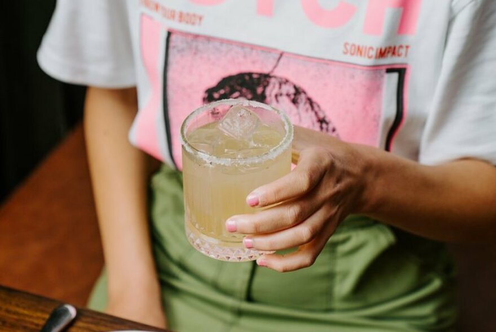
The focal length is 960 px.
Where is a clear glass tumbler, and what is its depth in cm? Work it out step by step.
Location: (229, 170)
Edge pixels: (206, 254), (248, 101)
Apparent size = √((248 − 206)² + (254 − 101)²) = 159 px
Real size ≈ 11.6 cm
Depth = focal length × real size ÷ apparent size = 960 × 11.6 ÷ 159 = 70.0 cm
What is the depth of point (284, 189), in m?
0.658
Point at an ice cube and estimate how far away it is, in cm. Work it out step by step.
Location: (239, 122)
Edge pixels: (218, 122), (260, 122)
Apparent size = 260 − 218 = 42 px
Real size ≈ 3.0 cm
Depth = focal length × real size ÷ apparent size = 960 × 3.0 ÷ 42 = 68.6 cm
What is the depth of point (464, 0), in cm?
76.1
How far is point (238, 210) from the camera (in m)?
0.692
